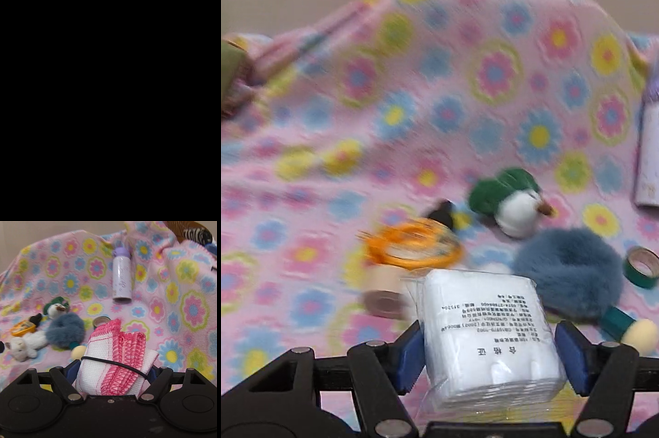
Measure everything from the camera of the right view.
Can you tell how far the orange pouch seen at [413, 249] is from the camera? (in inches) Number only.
11.2
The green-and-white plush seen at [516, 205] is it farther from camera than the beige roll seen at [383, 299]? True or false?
True.
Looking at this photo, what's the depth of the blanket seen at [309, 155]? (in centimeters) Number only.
42.9
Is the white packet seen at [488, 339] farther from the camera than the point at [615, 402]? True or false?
True.
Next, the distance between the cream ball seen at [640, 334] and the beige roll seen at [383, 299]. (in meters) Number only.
0.215
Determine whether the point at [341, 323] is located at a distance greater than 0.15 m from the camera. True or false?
True.
